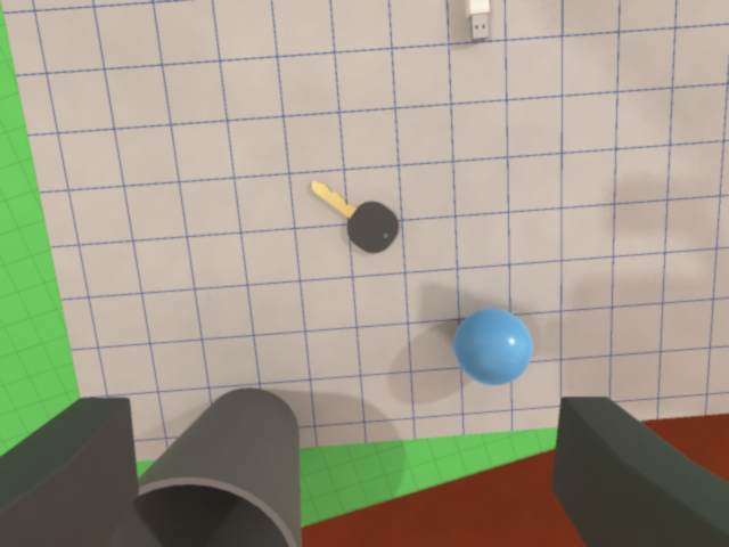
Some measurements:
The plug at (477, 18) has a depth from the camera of 251 millimeters.
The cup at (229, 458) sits 204 millimeters from the camera.
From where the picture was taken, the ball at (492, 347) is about 251 millimeters away.
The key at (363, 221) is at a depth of 275 millimeters.
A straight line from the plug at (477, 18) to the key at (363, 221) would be 121 millimeters long.
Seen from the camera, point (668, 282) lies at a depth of 290 millimeters.
